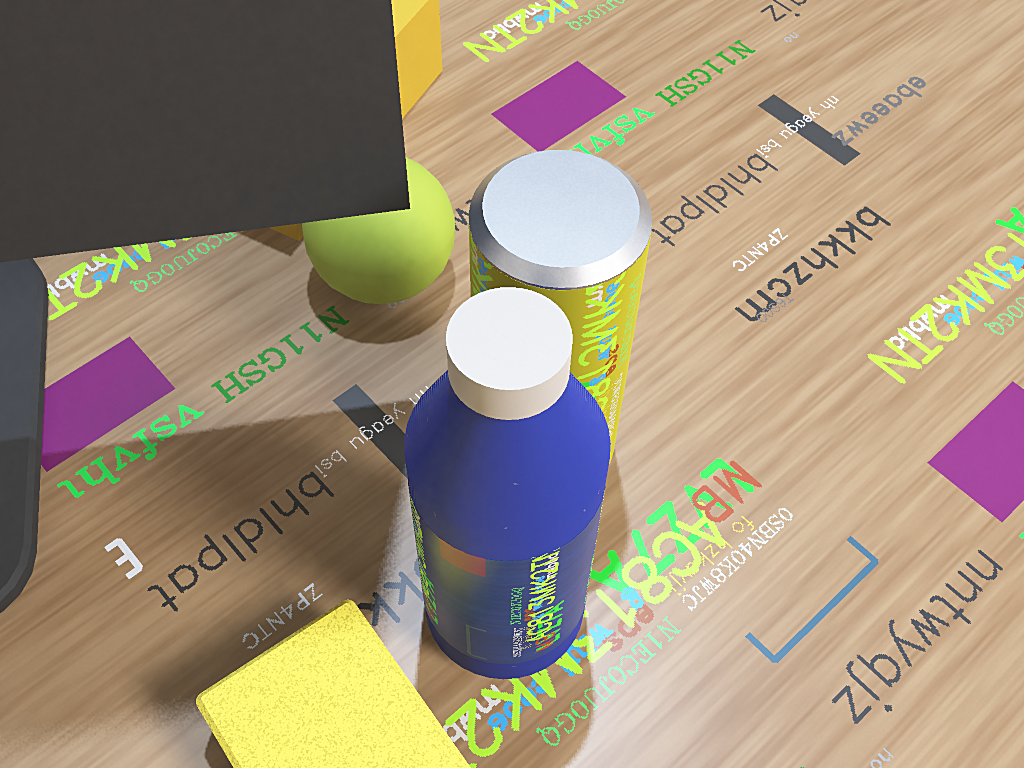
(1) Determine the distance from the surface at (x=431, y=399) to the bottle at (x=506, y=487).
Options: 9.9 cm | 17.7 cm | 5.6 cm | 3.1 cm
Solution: 3.1 cm
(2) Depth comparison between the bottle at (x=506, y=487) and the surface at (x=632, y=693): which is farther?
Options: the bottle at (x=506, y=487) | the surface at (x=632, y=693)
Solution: the surface at (x=632, y=693)
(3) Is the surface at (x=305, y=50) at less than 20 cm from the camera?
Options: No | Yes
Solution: No
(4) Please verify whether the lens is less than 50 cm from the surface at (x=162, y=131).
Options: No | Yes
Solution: Yes
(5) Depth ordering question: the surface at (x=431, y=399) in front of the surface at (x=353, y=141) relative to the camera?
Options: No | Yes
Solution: Yes
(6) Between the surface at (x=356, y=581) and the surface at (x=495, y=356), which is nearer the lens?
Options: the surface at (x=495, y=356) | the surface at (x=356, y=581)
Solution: the surface at (x=495, y=356)
